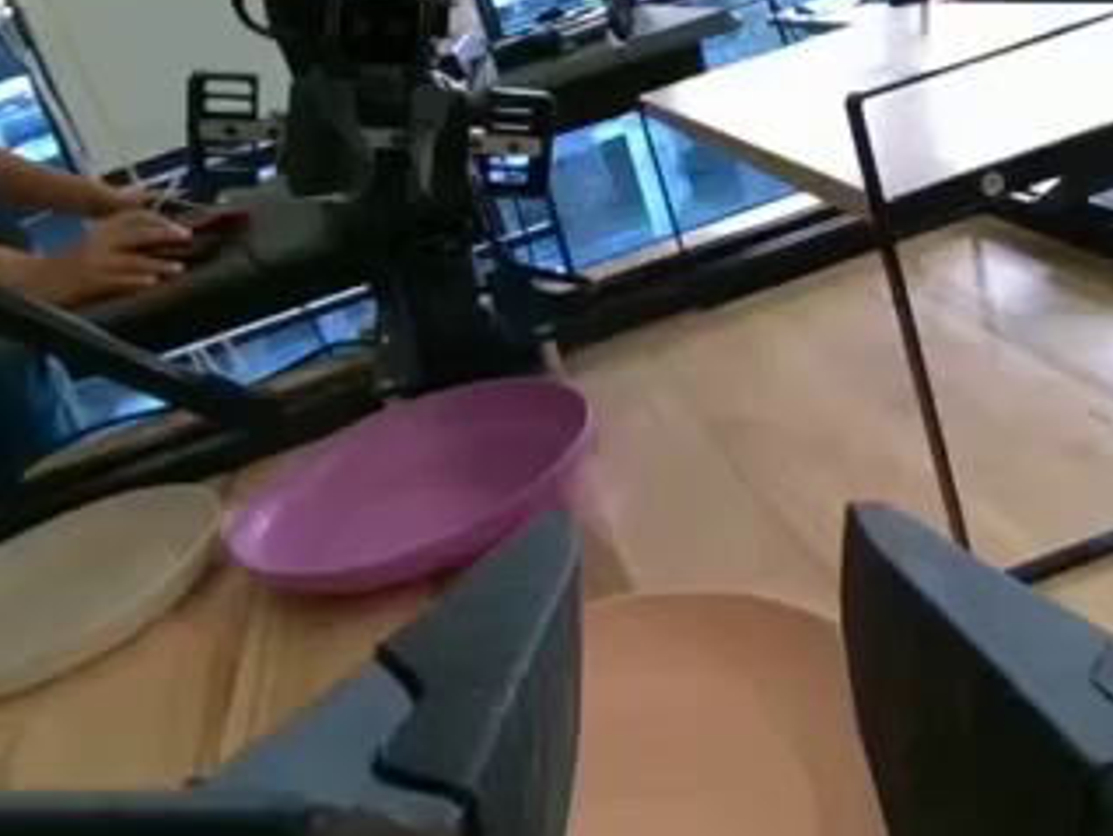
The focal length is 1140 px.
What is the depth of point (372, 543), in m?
0.584
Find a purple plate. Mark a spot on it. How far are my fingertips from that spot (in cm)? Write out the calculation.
Where the fingertips would meet: pixel (713, 553), depth: about 10.9 cm
Purple plate: pixel (418, 491), depth: about 62.7 cm
Ahead = object depth - fingertip depth = 62.7 - 10.9 = 51.8 cm
Right of the fingertips: about -11.3 cm
Down from the fingertips: about 5.4 cm
Distance = sqrt(ahead^2 + right^2 + down^2) = sqrt(51.8^2 + (-11.3)^2 + 5.4^2) = 53.3 cm
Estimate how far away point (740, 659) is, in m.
0.395
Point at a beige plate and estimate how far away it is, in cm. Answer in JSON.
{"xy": [50, 599], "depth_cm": 63.6}
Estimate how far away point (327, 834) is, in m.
0.034
